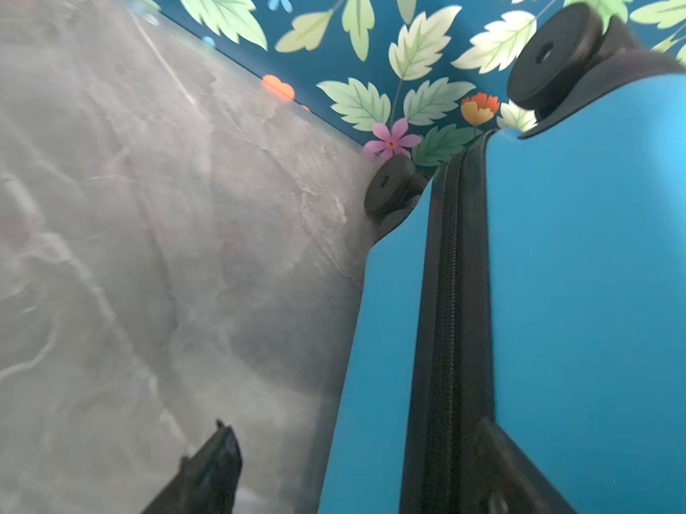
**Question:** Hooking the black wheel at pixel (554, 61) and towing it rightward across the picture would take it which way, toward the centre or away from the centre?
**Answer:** Away from the centre

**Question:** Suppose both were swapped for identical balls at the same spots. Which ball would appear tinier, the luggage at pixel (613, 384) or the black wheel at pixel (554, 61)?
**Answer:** The black wheel

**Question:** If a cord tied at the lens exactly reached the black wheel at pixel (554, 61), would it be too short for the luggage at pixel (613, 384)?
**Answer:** No

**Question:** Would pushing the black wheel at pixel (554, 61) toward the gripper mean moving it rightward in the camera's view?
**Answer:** No

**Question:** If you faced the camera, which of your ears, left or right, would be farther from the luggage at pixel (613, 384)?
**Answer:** Right

